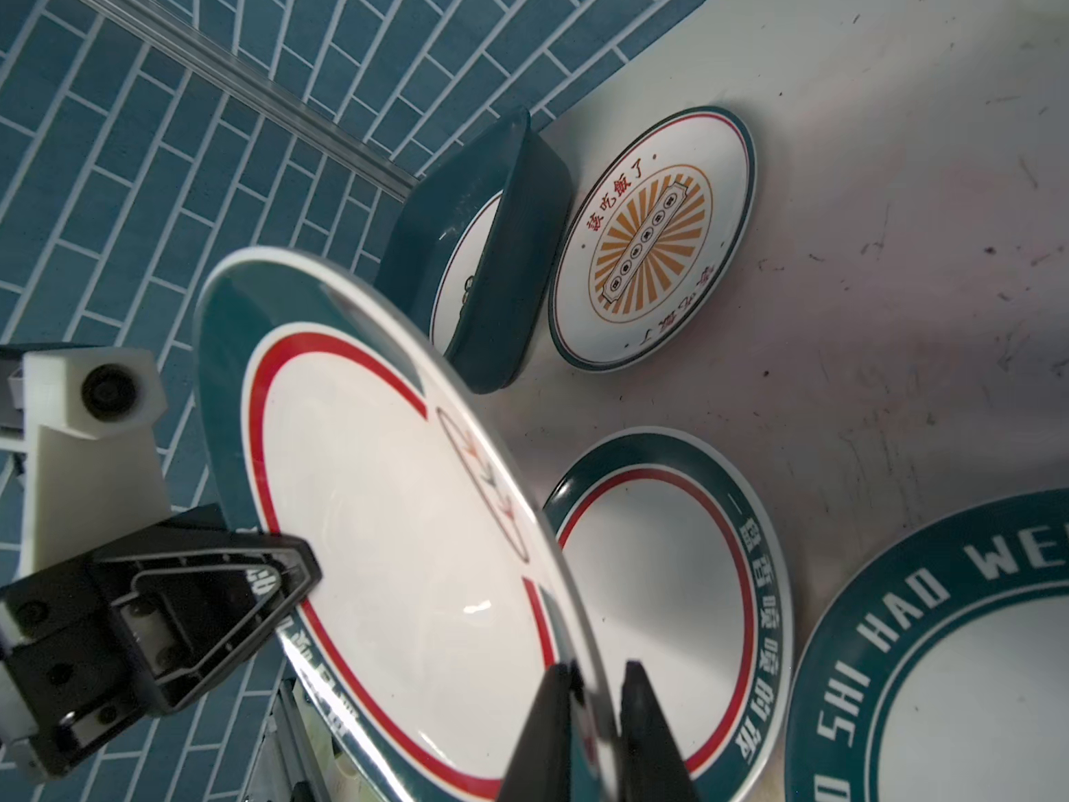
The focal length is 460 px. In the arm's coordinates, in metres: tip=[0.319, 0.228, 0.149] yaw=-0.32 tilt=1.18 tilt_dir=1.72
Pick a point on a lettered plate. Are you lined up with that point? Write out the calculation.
Lettered plate: pixel (1018, 669)
Spot straight below the gripper: (831, 689)
Gap right in the picture: about 0.053 m
Gap up in the picture: about 0.005 m
Picture right, in the arm's axes = (cos(yaw), sin(yaw)) = (cos(-0.32), sin(-0.32)) = (0.949, -0.315)
Picture up, in the arm's axes = (-sin(yaw), cos(yaw)) = (0.315, 0.949)
Move = gap right * picture right + gap up * picture up = 0.053 * (0.949, -0.315) + 0.005 * (0.315, 0.949) = (0.052, -0.012) m
Target = tip + move = (0.319, 0.228) + (0.052, -0.012) = (0.371, 0.216) m
Distance to move = sqrt(0.052^2 + (-0.012)^2) = 0.053 m
Lined up (within 0.02 m)? 0.053 >= 0.02, so no
